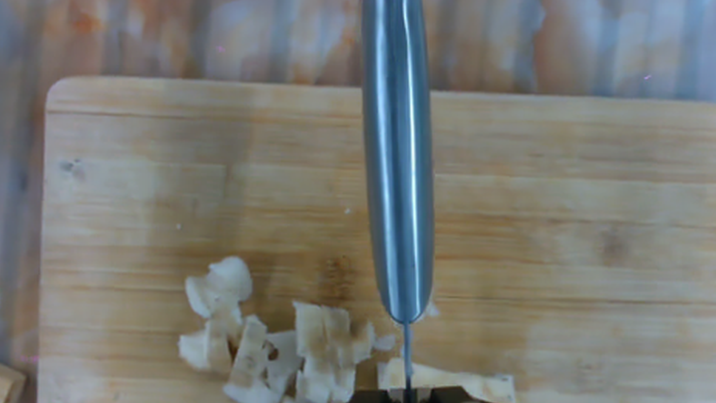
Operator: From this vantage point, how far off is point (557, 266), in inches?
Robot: 12.7 inches
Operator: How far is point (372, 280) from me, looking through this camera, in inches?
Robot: 12.9 inches
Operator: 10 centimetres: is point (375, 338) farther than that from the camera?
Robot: Yep
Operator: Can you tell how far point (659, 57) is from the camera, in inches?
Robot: 13.2 inches
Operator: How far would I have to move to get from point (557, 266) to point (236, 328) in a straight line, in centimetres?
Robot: 15.0 centimetres
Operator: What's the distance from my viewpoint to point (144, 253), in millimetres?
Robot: 337 millimetres
